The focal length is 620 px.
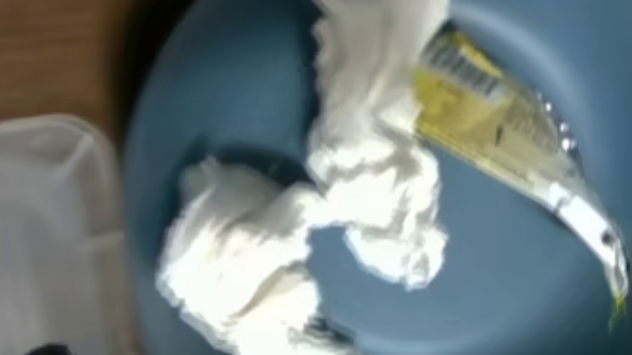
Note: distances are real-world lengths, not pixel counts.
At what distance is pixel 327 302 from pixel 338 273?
0.038ft

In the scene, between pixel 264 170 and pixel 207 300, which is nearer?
pixel 207 300

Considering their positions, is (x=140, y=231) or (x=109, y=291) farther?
(x=109, y=291)

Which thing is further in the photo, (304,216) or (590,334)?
(590,334)

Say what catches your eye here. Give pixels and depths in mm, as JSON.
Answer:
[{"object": "yellow-green wrapper", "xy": [503, 126], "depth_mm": 204}, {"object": "dark blue plate", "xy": [522, 289], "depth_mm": 241}]

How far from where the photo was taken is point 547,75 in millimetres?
235

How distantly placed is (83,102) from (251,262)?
96 millimetres

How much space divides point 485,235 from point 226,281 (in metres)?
0.107

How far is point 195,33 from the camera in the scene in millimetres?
190

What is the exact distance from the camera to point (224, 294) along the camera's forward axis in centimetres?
19.1

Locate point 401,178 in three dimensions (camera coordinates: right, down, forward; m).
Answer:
(0.027, 0.000, 0.194)

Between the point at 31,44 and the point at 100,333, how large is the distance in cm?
10.8

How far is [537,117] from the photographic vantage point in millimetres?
208

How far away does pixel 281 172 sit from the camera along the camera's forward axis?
0.771 ft

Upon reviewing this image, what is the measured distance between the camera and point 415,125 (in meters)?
0.200

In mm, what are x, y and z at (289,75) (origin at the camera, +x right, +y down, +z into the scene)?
(-9, -38, 233)

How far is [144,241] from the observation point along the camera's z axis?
19.5 cm

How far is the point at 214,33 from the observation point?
7.73 inches
